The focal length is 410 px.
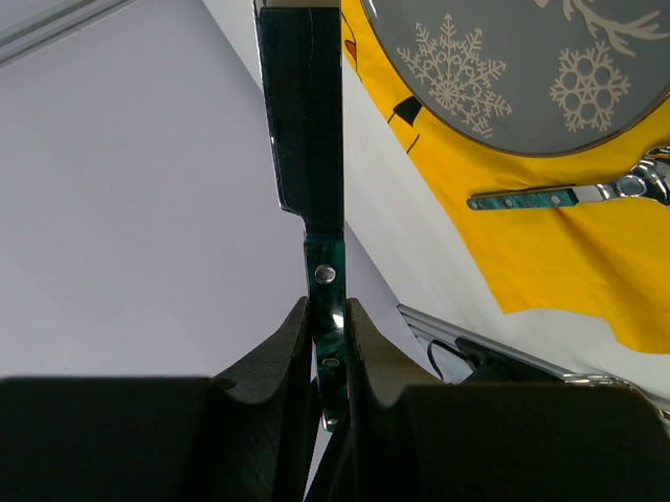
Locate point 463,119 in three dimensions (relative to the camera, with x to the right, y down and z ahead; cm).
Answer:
(8.5, -8.8, 27.3)

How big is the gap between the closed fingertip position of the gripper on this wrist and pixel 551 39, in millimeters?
170

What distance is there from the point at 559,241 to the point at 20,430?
312 mm

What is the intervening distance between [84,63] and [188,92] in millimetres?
162

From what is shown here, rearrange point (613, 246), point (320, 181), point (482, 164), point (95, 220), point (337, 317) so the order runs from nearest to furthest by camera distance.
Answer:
point (320, 181) → point (337, 317) → point (613, 246) → point (482, 164) → point (95, 220)

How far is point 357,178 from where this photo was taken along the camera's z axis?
0.567 metres

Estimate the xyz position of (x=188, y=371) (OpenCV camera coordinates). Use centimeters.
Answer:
(-26.0, 21.3, 71.7)

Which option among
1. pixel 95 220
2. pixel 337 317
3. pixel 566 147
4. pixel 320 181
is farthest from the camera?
pixel 95 220

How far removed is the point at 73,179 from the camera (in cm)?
65.6

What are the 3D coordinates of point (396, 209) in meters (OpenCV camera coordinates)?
(0.075, -0.052, 0.519)

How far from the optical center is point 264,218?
741mm

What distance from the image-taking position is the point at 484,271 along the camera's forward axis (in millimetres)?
389

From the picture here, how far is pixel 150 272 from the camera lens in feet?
2.276

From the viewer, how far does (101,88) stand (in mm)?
659

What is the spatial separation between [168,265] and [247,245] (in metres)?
0.139

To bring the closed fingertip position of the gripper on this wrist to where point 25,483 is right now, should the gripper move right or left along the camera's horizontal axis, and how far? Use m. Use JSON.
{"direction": "left", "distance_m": 0.019}

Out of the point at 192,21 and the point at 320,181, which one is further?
the point at 192,21

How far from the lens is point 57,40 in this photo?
0.639 m

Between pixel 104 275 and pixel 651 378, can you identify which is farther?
pixel 104 275

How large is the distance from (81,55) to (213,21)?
0.718ft

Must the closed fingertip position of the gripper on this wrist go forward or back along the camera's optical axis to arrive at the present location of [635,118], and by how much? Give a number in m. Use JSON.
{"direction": "forward", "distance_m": 0.025}

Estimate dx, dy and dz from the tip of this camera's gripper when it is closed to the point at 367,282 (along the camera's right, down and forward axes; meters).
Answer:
(0.063, 0.044, 0.644)

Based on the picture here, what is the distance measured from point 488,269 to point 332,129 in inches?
12.86

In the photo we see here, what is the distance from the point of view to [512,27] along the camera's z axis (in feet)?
0.700

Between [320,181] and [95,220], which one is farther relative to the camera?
[95,220]

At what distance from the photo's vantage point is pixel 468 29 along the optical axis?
0.237 metres

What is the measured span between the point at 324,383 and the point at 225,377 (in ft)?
0.250
